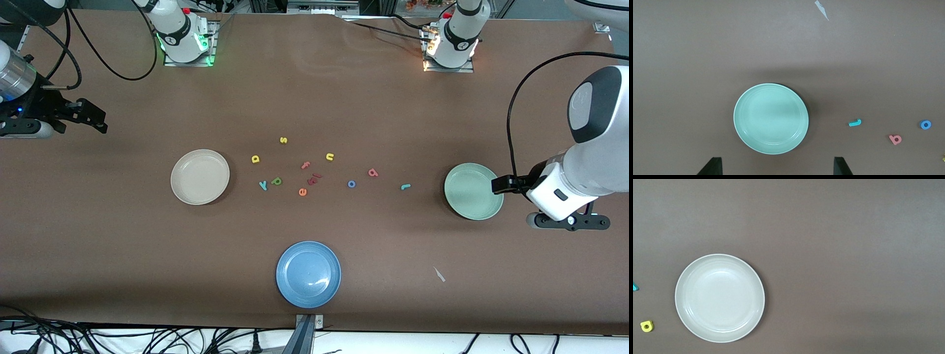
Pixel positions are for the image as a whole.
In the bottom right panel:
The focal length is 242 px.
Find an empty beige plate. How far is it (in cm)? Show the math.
Pixel: (719, 297)
Edge pixels: (674, 298), (765, 298)
Span in pixels = 765 - 674 = 91 px
Physical span ≈ 20.0 cm
Distance = focal length · physical span / span in pixels = 242 · 20.0 / 91 = 53.2 cm
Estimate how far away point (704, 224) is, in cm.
53.5
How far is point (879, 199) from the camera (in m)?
0.52
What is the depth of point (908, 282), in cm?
54.3
